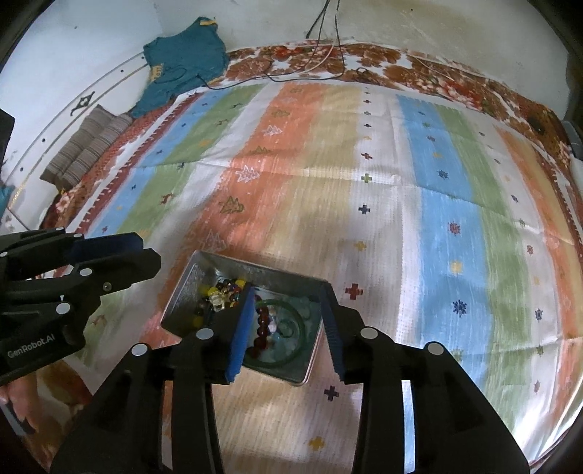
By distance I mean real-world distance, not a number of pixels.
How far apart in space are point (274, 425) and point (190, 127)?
0.61 m

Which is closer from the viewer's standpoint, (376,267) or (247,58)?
(376,267)

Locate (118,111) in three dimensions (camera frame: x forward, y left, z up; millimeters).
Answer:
(646, 758, 559)

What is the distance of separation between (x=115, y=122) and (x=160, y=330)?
80.0 cm

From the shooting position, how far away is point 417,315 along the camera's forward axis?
208mm

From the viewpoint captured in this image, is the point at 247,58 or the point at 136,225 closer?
the point at 136,225

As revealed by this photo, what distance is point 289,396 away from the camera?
0.590 ft

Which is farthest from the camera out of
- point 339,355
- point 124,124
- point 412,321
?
point 124,124

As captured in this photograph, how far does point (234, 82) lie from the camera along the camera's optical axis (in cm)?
62.0

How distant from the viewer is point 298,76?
568 millimetres

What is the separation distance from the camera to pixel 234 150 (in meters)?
0.40

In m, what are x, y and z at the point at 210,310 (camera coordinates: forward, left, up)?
(0.237, 0.092, -0.083)

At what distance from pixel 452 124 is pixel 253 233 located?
1.768ft

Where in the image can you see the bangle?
(295, 350)

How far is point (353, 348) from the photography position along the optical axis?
0.07 m

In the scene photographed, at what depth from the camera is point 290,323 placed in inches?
8.74

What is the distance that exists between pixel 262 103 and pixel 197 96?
1.006ft

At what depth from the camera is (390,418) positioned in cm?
4.1
